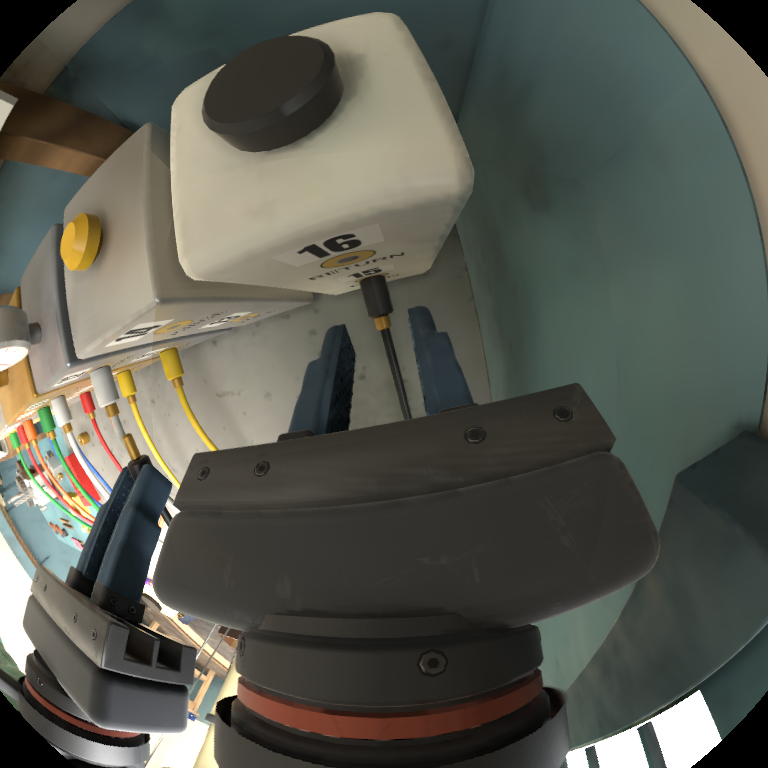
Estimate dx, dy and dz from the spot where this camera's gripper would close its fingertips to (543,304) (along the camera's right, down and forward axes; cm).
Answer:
(13.1, -3.8, 6.1)

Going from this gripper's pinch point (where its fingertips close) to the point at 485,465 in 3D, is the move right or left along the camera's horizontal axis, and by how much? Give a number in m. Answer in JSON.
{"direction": "right", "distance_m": 0.021}

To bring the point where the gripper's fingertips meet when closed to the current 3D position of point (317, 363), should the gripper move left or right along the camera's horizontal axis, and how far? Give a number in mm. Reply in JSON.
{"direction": "left", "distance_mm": 26}

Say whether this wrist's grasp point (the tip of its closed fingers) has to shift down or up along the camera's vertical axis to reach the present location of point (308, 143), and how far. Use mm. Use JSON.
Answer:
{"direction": "up", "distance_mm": 30}

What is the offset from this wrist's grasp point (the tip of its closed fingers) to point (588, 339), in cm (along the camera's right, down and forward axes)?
(13.1, -0.2, 0.5)

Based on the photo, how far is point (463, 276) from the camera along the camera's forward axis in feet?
0.70

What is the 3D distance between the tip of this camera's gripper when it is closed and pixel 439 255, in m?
0.10

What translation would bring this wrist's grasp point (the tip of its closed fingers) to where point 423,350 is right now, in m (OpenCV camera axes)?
(0.017, 0.014, -0.040)

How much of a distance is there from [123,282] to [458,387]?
0.391 ft

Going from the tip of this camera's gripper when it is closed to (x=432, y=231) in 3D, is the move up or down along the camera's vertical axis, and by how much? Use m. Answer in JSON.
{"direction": "up", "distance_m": 0.023}

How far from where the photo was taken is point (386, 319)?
0.17m

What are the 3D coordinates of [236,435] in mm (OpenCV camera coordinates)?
(-147, 51, 268)

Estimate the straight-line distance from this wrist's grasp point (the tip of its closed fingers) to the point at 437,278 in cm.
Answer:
9.6

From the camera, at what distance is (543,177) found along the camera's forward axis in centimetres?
14.1

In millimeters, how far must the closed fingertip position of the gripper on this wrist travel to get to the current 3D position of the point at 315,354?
105

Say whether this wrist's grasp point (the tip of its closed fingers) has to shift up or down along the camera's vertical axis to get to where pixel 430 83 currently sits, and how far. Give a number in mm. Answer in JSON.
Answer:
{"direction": "up", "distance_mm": 49}

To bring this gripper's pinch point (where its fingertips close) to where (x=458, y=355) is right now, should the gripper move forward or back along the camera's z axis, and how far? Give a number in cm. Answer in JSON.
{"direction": "forward", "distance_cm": 8.0}

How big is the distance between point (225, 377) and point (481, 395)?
9.14 inches

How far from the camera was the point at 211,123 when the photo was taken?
40 millimetres

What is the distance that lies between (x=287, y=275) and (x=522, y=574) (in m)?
0.11
